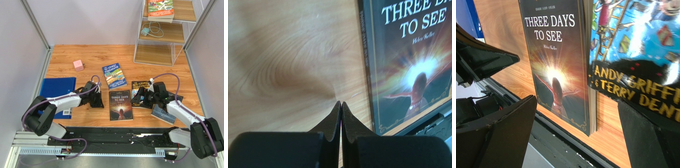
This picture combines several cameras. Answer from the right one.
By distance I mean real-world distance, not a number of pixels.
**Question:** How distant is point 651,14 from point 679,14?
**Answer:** 1.8 cm

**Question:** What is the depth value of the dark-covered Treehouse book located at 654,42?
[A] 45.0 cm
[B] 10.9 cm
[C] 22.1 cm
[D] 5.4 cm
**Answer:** [B] 10.9 cm

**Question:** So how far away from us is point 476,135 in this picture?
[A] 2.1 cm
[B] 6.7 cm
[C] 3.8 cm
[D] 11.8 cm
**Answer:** [B] 6.7 cm

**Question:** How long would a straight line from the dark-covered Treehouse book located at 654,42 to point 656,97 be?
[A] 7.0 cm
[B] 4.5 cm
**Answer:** [B] 4.5 cm

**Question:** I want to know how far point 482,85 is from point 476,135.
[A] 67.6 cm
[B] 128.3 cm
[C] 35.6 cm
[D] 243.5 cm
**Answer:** [A] 67.6 cm

